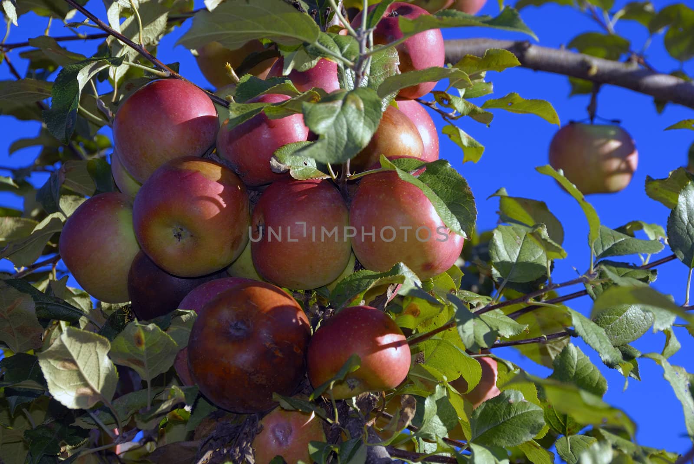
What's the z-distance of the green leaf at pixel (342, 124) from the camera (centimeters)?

Around 53.7cm

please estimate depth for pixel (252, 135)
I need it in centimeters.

Around 67.4cm

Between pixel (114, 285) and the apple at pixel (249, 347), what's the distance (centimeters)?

Around 18.3cm

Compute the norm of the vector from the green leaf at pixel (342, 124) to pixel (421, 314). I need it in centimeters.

Around 19.2cm

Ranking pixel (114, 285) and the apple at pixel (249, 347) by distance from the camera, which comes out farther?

Pixel (114, 285)

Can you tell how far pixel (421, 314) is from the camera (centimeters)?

Around 67.9cm

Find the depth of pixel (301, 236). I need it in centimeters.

Around 65.2cm

